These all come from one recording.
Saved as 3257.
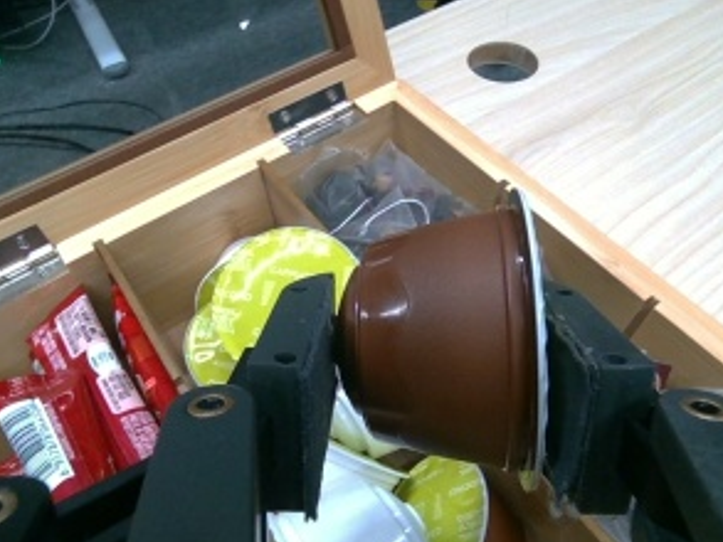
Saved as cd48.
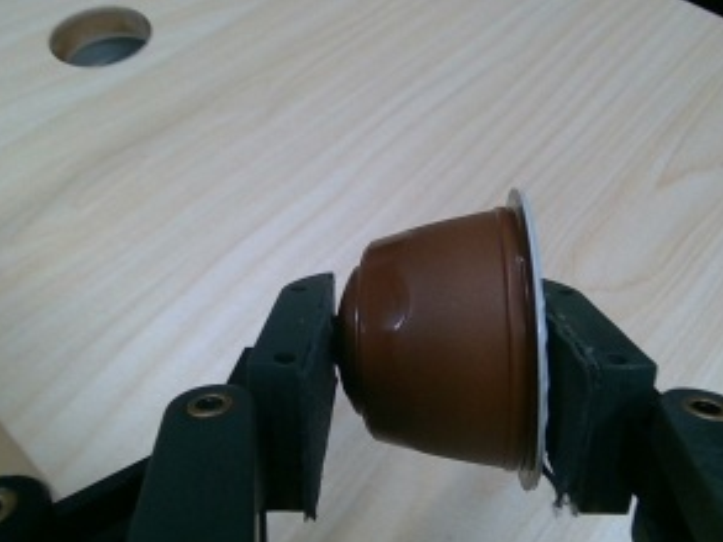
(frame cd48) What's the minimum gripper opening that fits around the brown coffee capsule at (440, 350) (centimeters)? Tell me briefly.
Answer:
3.2 centimetres or so.
